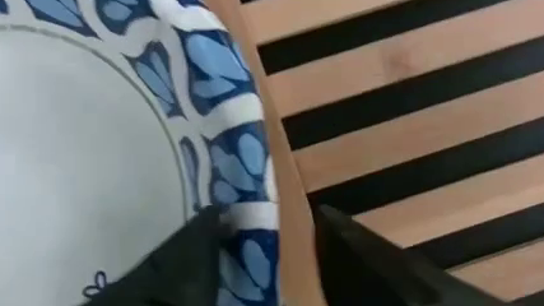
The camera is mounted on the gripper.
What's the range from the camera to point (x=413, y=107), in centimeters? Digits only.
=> 14.4
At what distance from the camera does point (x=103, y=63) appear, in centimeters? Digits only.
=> 12.9
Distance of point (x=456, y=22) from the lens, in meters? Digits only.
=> 0.147
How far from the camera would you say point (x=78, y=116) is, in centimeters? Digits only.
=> 13.3
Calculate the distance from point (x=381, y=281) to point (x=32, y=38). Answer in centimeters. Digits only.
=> 12.5
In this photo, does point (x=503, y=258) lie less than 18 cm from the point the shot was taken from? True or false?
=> True.
